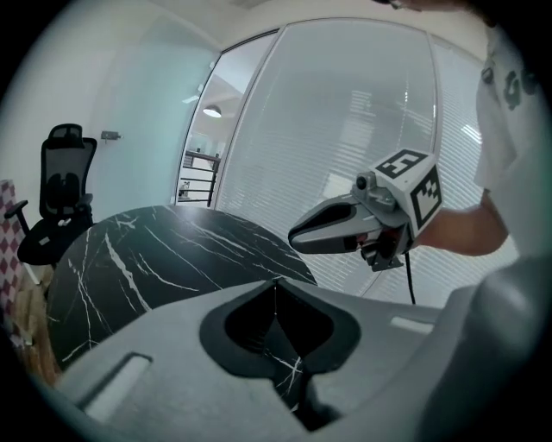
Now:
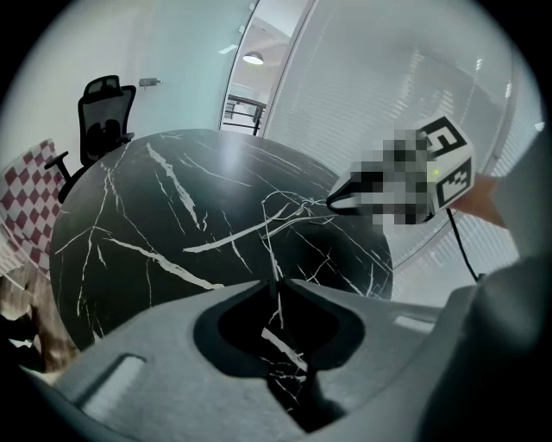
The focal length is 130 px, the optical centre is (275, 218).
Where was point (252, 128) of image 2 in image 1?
[209, 182]
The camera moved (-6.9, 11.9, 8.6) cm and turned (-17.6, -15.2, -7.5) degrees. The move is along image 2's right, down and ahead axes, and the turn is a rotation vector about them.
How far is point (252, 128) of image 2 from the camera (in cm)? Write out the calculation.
Same point in image 1: (209, 182)
Lens distortion: too large to triangulate
Depth ≈ 188.5 cm
